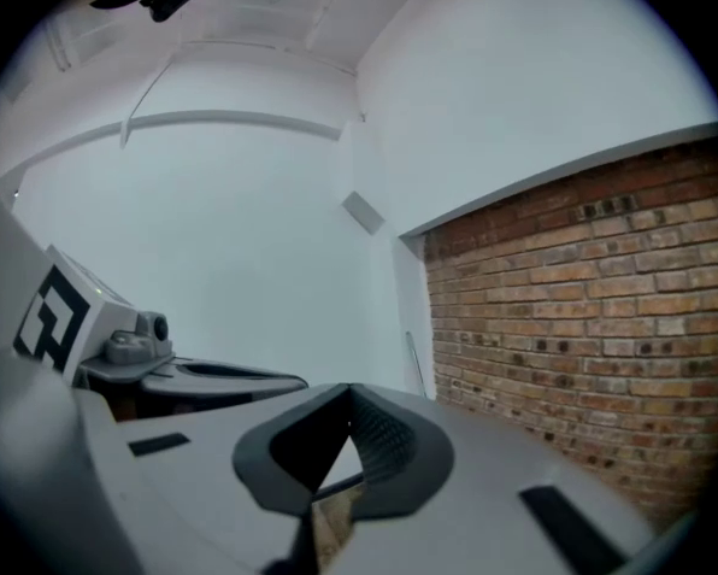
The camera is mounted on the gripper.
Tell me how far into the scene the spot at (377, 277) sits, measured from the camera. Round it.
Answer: Roughly 94 centimeters from the viewpoint.
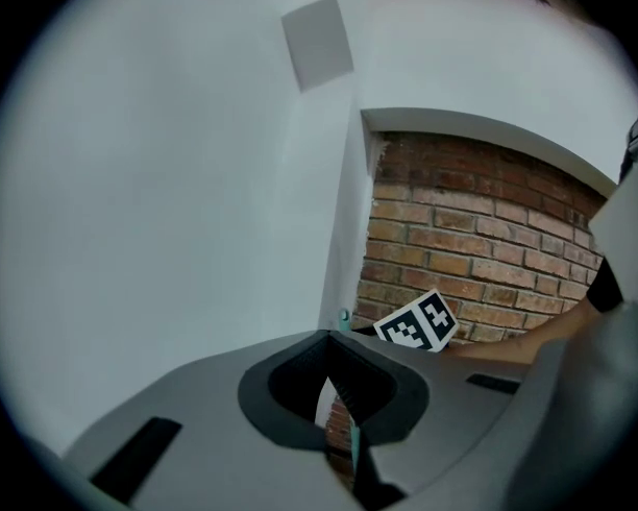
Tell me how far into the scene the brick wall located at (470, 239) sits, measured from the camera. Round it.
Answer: Roughly 31 centimeters from the viewpoint.
